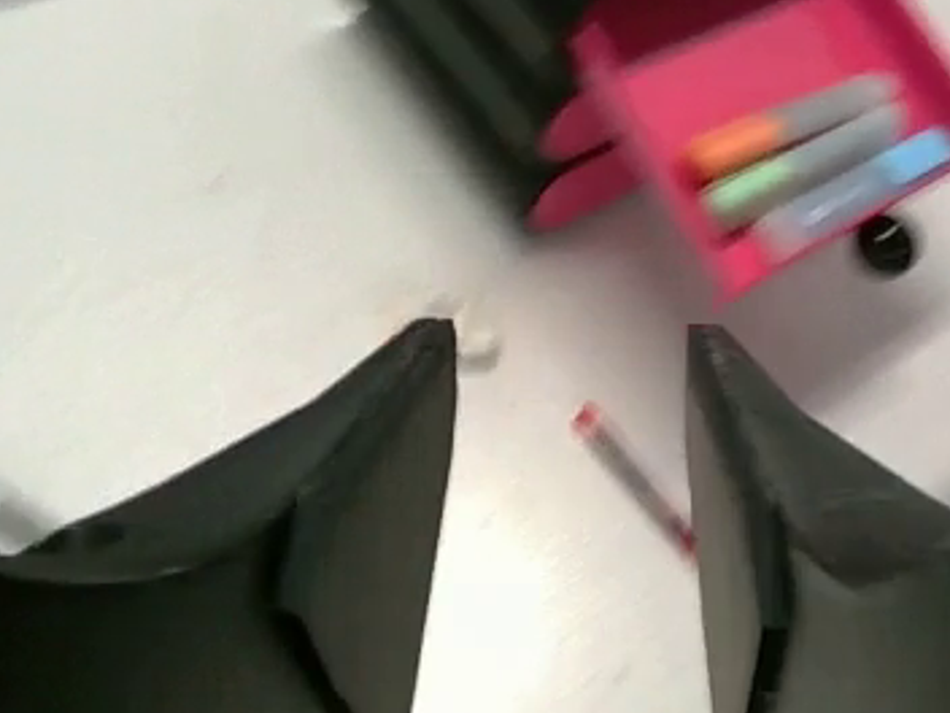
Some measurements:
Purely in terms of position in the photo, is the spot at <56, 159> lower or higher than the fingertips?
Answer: higher
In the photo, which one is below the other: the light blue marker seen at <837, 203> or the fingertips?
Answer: the fingertips
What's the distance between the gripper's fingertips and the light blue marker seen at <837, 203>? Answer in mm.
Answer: 344
